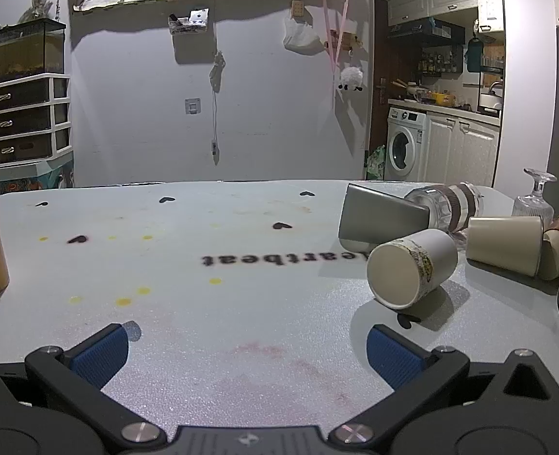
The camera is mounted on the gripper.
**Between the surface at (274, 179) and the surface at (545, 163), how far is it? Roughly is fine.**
~56 in

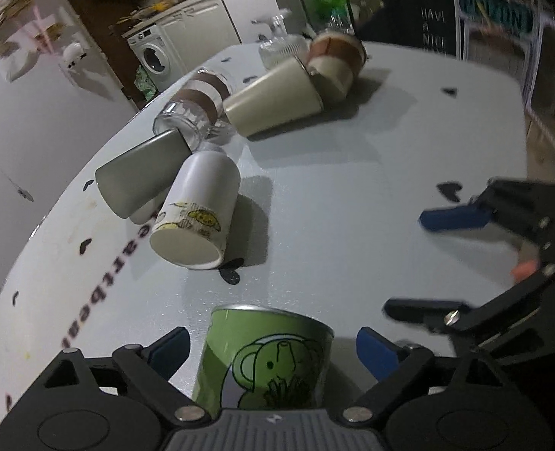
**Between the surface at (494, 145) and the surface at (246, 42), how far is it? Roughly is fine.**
~77 in

